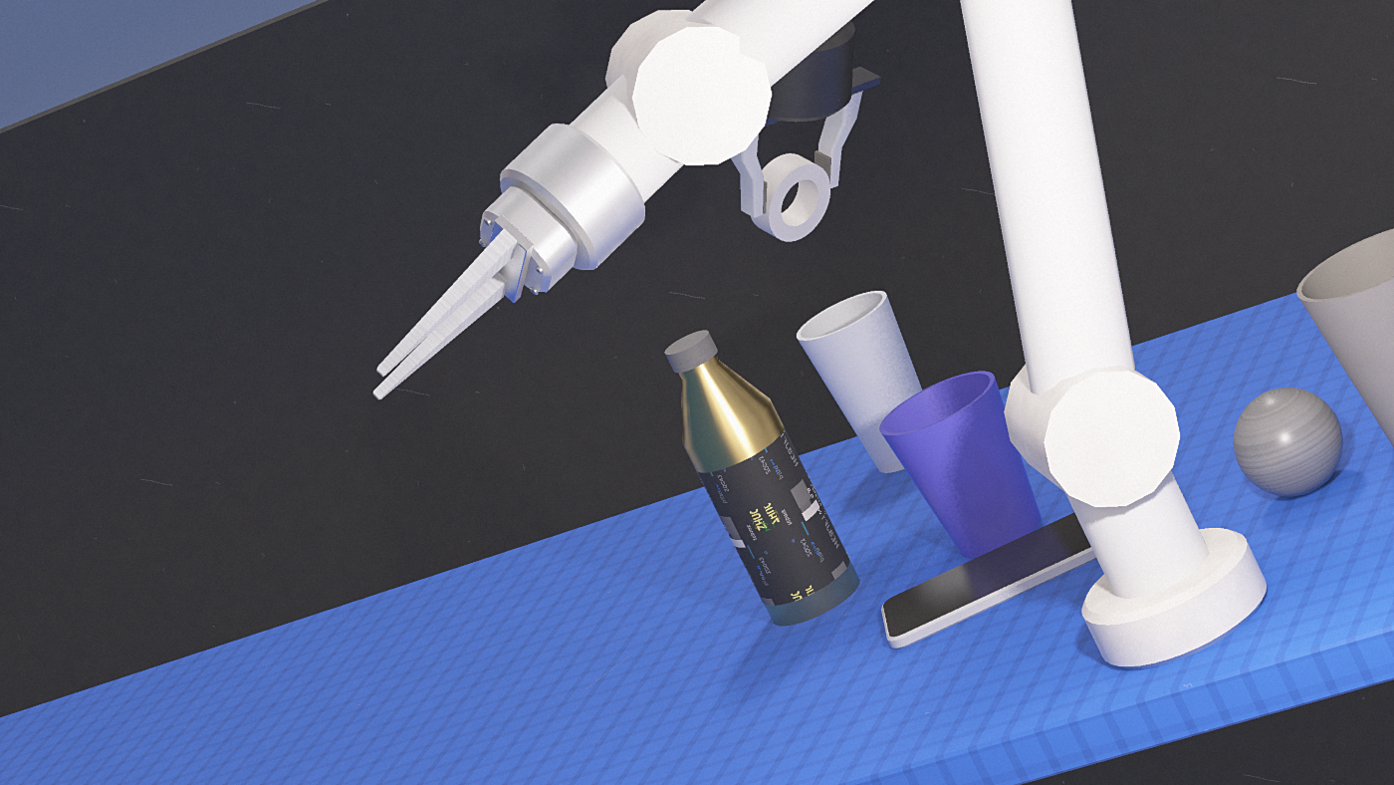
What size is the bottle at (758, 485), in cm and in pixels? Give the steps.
True size ≈ 19.3 cm
Opposite edges: (684, 336), (822, 613)
Size in the image = √((822 − 684)² + (613 − 336)²) = 309 px
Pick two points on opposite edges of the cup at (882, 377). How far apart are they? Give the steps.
True size ≈ 5.6 cm
Opposite edges: (838, 405), (910, 360)
Size in the image = √((910 − 838)² + (405 − 360)²) = 85 px
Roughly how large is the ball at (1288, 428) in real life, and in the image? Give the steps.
True size ≈ 6.2 cm
Opposite edges: (1288, 388), (1288, 496)
Size in the image = 496 − 388 = 108 px
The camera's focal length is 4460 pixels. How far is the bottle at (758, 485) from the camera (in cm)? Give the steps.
Distance = focal length × true size / size in the image = 4460 × 19.3 / 309 = 278.6 cm
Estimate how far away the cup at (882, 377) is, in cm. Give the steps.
Distance = focal length × true size / size in the image = 4460 × 5.6 / 85 = 293.8 cm
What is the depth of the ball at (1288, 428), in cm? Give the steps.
Distance = focal length × true size / size in the image = 4460 × 6.2 / 108 = 256.0 cm
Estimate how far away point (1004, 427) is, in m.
2.713
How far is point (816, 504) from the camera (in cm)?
276.8
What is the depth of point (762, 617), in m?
2.816
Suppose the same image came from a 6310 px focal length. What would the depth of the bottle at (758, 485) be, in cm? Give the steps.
Distance = focal length × true size / size in the image = 6310 × 19.3 / 309 = 394.1 cm
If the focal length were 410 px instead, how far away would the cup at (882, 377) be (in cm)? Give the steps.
Distance = focal length × true size / size in the image = 410 × 5.6 / 85 = 27.0 cm
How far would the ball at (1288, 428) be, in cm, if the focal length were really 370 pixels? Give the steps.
Distance = focal length × true size / size in the image = 370 × 6.2 / 108 = 21.2 cm
